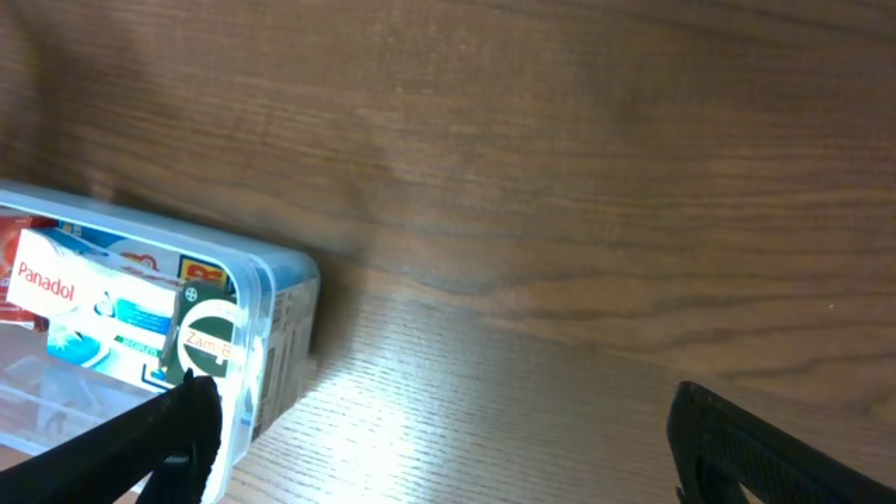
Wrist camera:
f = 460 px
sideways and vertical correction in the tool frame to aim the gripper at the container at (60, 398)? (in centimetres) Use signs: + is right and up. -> -27.4, -15.8
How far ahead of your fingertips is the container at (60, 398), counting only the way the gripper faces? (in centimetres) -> 17.4
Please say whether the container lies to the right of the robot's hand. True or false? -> false
